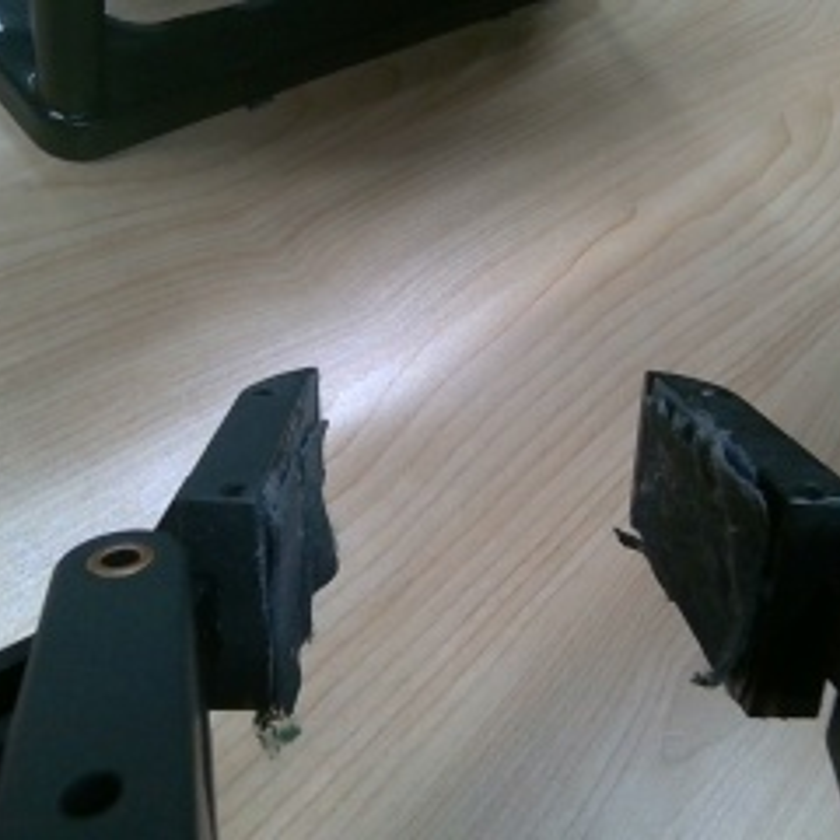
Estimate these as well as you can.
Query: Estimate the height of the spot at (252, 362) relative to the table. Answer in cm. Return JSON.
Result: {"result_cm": 0.0}
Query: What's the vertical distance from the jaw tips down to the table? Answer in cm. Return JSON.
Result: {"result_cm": 8.9}
